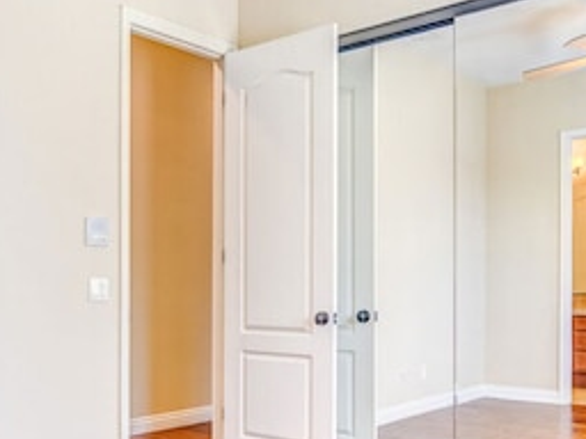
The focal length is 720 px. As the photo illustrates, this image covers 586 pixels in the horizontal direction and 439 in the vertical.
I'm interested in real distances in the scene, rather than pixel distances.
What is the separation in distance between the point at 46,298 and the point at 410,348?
210 cm

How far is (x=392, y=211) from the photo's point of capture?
4243mm

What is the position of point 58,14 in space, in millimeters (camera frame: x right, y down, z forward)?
(-1160, -992, 3532)

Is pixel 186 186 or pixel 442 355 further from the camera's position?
pixel 186 186

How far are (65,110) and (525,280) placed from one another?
8.47 feet

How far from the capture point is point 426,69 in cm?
412

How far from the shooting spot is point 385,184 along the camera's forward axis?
4233 mm

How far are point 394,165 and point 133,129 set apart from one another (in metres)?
2.23

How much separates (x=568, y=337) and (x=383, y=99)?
1628 mm

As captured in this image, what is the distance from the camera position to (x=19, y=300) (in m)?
3.22

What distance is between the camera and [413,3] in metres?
3.93

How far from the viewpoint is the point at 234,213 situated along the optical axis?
4267 mm

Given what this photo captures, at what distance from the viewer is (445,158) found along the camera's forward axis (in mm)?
4222

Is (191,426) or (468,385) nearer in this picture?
(468,385)

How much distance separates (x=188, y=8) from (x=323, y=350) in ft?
6.95

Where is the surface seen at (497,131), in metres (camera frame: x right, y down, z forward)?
(1.07, -0.45, 4.09)

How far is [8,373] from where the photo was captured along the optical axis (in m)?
3.15

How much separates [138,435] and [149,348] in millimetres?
679

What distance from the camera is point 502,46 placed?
153 inches

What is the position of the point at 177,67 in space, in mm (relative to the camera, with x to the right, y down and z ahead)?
(-960, -1213, 5916)
